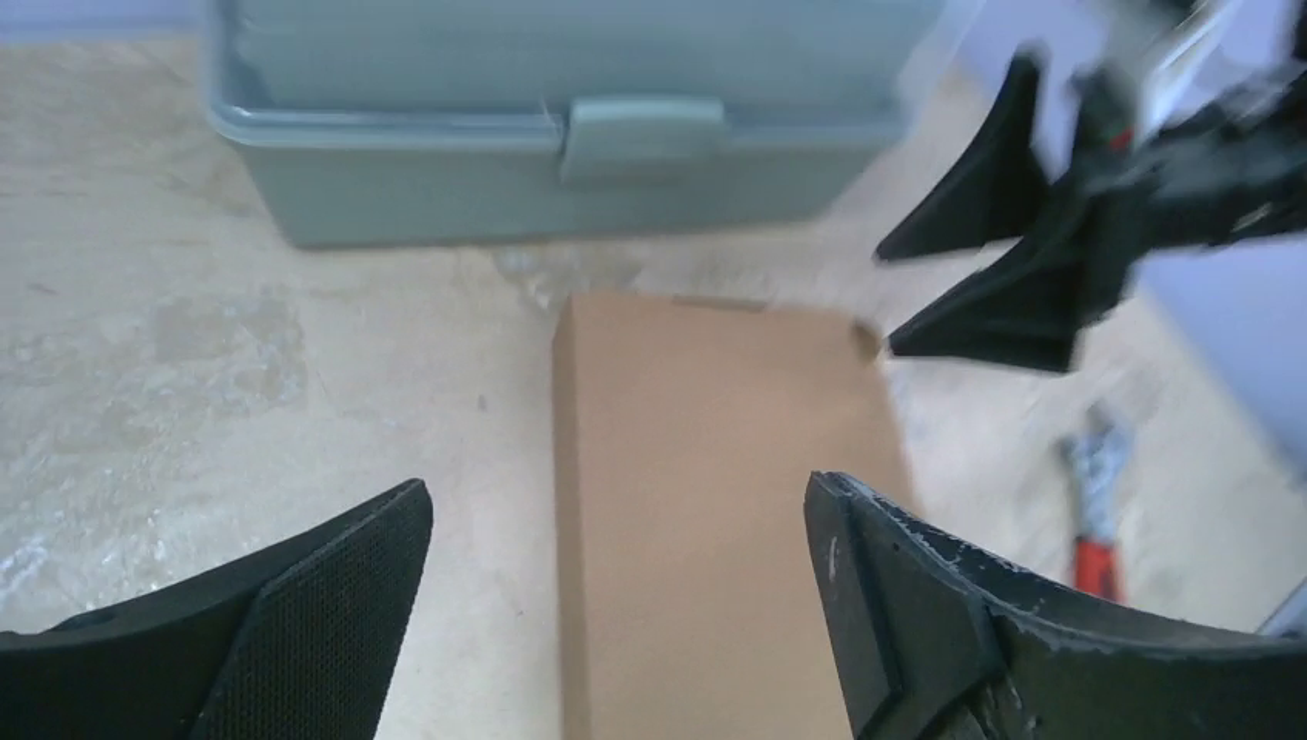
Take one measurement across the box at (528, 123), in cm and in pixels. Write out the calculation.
Real span ≈ 41.0 cm
Edge pixels: (211, 123), (910, 123)
Apparent span = 910 − 211 = 699 px
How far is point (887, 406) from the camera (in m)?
0.41
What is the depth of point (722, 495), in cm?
34.6
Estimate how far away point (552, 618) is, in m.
0.35
